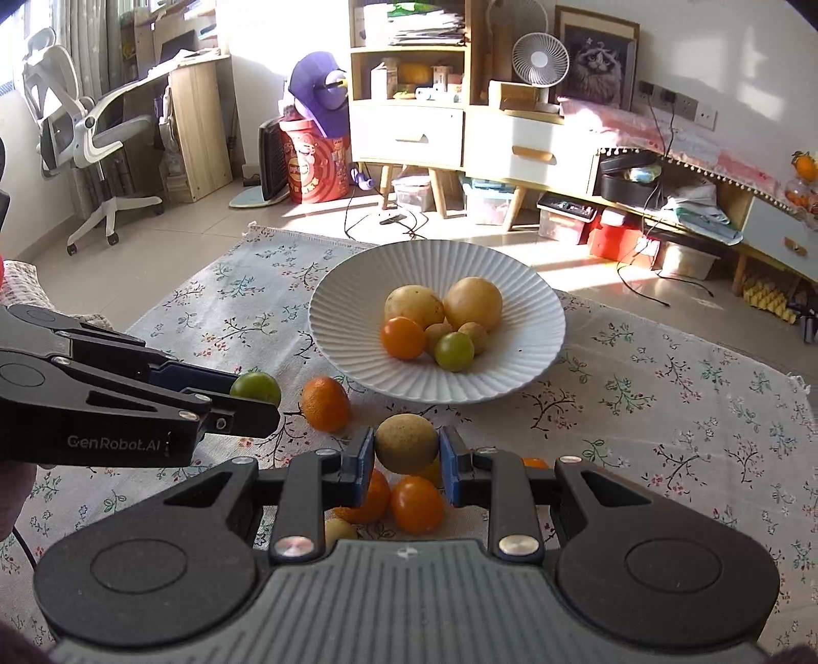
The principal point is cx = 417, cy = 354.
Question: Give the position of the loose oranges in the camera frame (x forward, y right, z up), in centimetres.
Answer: 24.3, -5.2, -3.6

